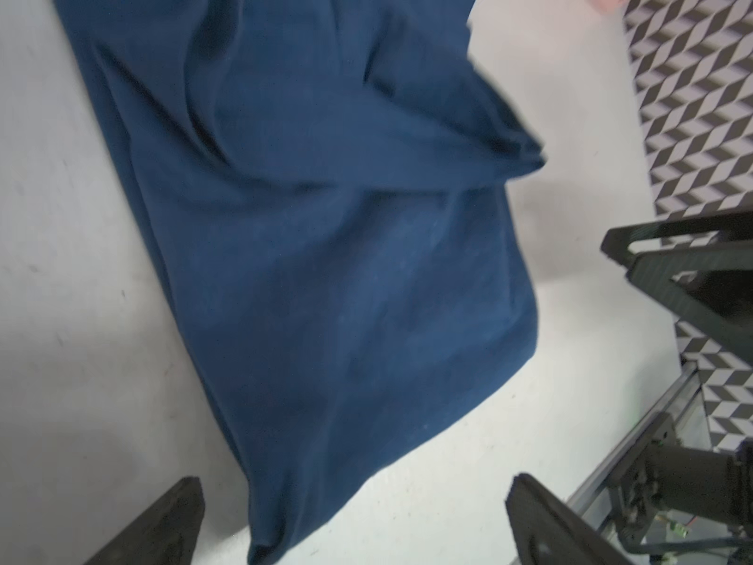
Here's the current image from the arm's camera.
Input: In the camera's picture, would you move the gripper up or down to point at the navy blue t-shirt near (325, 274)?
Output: up
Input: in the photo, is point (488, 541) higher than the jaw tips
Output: no
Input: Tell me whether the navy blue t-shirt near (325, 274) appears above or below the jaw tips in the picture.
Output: above
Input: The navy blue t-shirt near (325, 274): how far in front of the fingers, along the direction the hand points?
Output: 6.7 cm
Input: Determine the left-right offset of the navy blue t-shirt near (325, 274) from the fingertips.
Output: left 0.3 cm
